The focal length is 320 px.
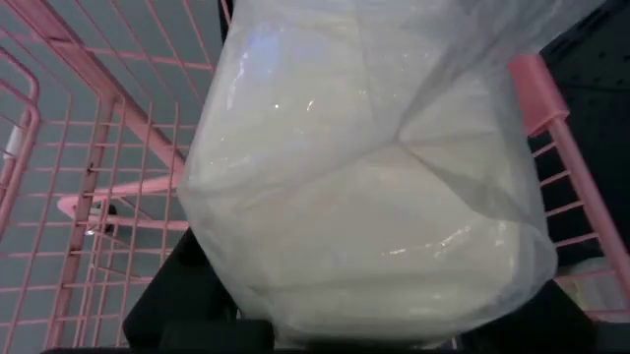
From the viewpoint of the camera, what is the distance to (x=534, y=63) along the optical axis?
0.209 m

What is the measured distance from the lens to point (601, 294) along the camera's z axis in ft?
1.045

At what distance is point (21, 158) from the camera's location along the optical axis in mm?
283

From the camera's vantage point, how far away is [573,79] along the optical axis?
0.283m

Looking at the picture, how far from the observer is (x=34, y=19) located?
249 millimetres

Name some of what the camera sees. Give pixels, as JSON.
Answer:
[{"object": "bag", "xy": [364, 187]}]
